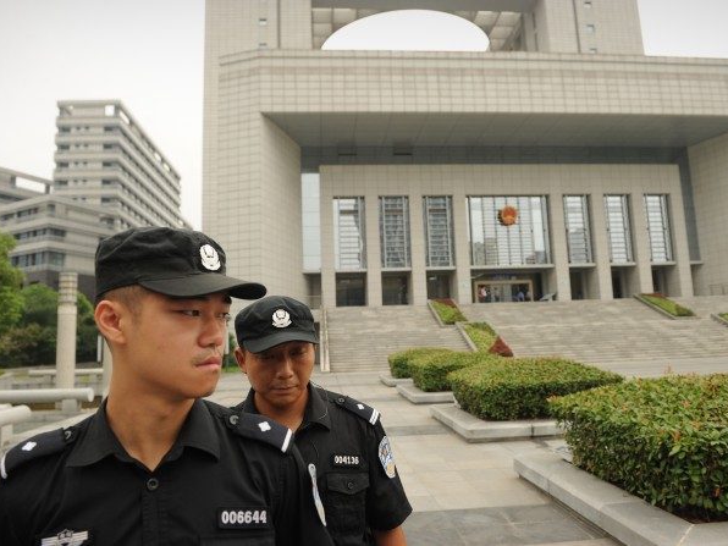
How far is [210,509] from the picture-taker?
4.59 ft

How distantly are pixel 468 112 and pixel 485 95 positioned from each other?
1735 millimetres

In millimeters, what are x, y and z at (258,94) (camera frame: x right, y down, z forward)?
(-6886, -11622, 31404)

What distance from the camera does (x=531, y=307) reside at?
29744mm

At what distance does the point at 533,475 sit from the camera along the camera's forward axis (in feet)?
17.9

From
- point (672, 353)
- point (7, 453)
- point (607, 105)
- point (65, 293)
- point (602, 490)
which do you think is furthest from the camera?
point (607, 105)

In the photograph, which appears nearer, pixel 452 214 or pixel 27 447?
pixel 27 447

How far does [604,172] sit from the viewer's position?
37.4 meters

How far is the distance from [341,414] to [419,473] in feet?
14.0

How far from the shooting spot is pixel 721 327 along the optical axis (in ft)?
81.8

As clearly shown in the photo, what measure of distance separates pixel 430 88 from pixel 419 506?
102 ft

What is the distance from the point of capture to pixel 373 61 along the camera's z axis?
106 feet

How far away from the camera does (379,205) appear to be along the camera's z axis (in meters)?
36.6

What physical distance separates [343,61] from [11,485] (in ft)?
112

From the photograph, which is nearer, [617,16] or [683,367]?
[683,367]

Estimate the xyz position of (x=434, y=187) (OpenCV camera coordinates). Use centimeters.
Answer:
(539, -655, 3678)

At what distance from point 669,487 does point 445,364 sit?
805 cm

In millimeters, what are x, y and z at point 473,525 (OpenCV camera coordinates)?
(1028, 2378, 4503)

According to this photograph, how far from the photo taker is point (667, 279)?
37511 mm

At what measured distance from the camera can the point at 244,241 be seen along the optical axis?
30.6 m

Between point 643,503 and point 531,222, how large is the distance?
35.1 metres

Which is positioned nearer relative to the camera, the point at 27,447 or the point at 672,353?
the point at 27,447

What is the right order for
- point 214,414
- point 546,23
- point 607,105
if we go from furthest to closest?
point 546,23 > point 607,105 > point 214,414
